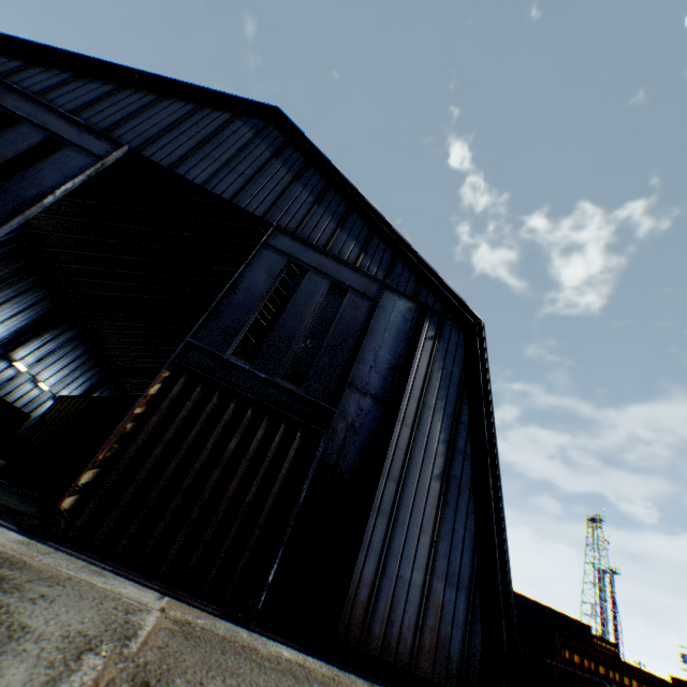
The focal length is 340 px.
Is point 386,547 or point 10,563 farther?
point 386,547

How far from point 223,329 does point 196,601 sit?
638cm

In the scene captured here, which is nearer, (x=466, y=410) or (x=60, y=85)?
(x=466, y=410)

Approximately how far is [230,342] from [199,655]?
22.5ft

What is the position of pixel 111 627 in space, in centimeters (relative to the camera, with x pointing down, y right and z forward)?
(329, -269, 398)

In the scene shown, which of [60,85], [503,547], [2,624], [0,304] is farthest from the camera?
[0,304]

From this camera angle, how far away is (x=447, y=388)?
457 inches

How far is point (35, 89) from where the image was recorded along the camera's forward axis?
39.8 ft

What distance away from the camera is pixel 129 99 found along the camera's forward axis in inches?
525

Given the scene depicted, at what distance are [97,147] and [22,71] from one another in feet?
15.0

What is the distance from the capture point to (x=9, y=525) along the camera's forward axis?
21.3 feet

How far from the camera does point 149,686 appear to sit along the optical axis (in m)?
3.28

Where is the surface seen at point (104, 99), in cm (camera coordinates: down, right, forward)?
(-920, -900, 1294)

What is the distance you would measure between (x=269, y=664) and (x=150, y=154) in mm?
14902

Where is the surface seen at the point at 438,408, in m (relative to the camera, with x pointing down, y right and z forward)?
(2.10, 3.08, 11.13)

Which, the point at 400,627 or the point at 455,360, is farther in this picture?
the point at 455,360

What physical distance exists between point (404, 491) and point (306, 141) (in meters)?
14.6

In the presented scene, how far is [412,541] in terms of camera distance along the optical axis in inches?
353

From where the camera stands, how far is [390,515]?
909 centimetres

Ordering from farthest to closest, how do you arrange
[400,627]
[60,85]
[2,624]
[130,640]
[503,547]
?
[60,85] > [503,547] > [400,627] > [130,640] > [2,624]

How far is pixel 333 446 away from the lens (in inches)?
372

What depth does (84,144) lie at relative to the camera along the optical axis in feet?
37.6

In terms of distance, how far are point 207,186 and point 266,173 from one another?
253 centimetres
